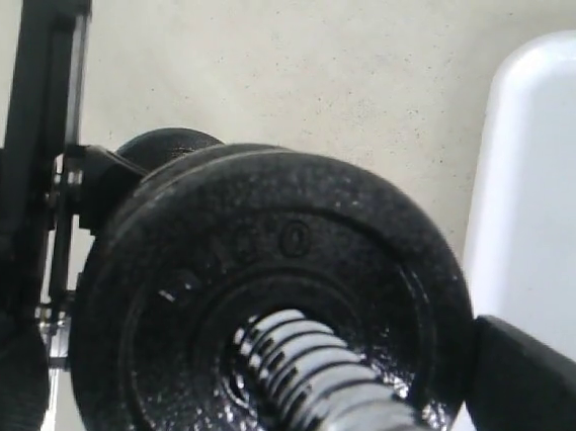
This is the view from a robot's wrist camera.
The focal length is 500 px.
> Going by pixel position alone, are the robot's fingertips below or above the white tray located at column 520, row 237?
below
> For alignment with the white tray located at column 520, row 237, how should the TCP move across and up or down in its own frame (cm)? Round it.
right by 14, then down by 3
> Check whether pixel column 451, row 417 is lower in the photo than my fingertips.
yes
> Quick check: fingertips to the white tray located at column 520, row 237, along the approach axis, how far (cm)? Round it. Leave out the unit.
14
